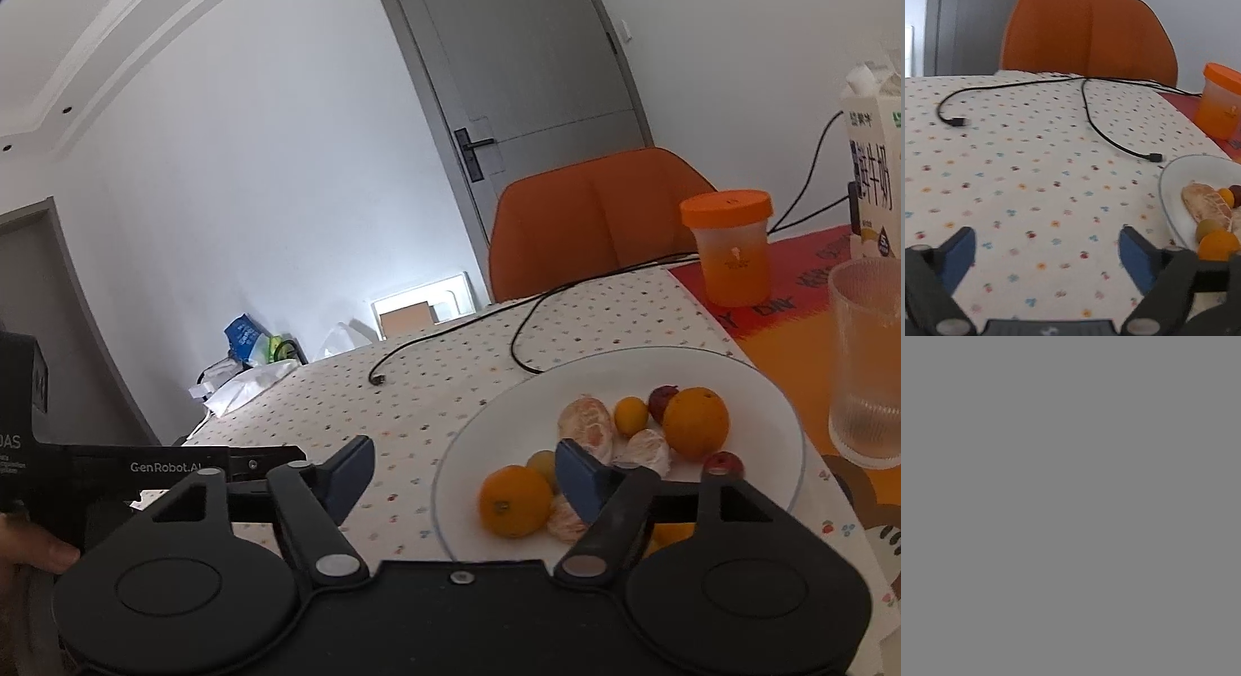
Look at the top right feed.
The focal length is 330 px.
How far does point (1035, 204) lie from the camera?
29.1 centimetres

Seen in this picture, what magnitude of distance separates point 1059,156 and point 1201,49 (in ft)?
3.123

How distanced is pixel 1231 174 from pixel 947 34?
1567 mm

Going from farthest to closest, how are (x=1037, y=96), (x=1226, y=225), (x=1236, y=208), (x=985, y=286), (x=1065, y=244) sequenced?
(x=1037, y=96)
(x=1236, y=208)
(x=1226, y=225)
(x=1065, y=244)
(x=985, y=286)

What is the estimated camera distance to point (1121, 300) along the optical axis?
8.94 inches

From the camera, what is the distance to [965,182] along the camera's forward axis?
0.961ft

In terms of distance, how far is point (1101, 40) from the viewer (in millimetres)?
790

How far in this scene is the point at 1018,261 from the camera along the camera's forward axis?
237mm

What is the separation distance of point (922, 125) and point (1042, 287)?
0.804ft

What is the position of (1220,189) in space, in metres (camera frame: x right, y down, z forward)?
(0.164, 0.025, 0.333)

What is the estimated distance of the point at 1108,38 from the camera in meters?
0.792

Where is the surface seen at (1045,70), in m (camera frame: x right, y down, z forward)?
(-0.060, -0.221, 0.707)

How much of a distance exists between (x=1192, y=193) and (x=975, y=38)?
156.7 cm

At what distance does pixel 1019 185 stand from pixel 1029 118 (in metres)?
0.141

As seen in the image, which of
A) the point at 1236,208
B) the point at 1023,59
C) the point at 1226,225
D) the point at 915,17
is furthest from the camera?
the point at 915,17

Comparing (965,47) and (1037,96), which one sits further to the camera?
(965,47)

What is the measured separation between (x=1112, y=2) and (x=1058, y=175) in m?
0.640

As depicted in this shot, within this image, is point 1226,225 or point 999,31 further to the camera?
point 999,31

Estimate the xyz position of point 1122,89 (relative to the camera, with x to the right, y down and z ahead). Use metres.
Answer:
(0.091, -0.142, 0.578)

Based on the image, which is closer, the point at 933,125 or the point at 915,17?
the point at 933,125

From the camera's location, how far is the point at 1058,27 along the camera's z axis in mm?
707

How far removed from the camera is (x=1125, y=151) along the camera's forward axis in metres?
0.393

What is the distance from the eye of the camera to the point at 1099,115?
0.464 metres
